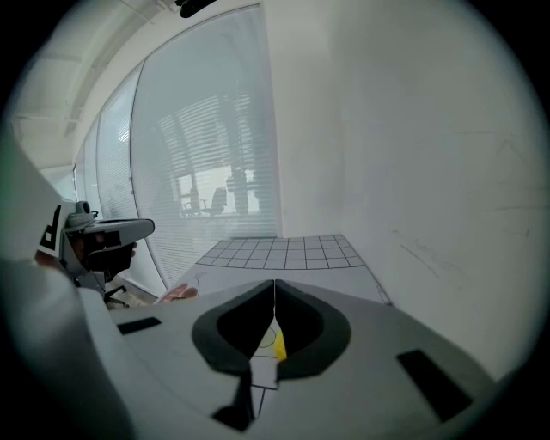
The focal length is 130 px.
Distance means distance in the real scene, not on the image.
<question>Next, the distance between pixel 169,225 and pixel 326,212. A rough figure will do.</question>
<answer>Estimated: 36 in.</answer>
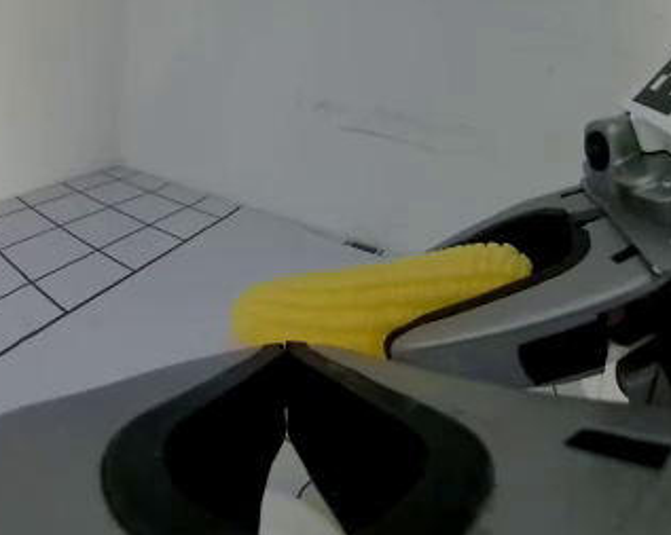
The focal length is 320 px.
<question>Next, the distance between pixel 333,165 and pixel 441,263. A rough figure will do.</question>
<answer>Estimated: 10 in.</answer>
